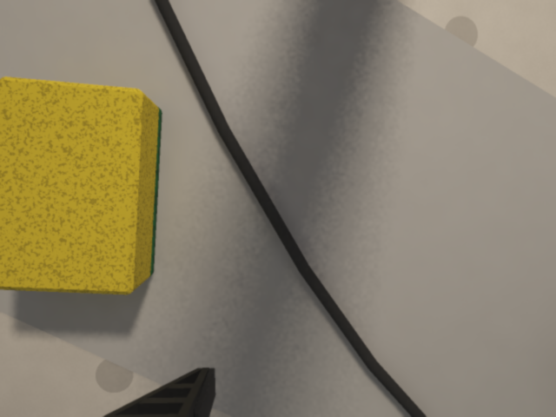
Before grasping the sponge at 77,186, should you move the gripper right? no
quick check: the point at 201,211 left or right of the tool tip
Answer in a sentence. Aligning the TCP with the point at 201,211 requires a shift to the left.
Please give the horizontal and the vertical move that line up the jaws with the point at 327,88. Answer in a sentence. Relative to where the gripper currently aims, the point at 327,88 lies 0.006 m left and 0.109 m up.
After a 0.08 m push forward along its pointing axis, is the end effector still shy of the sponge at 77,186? no
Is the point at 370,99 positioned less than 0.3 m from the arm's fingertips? yes
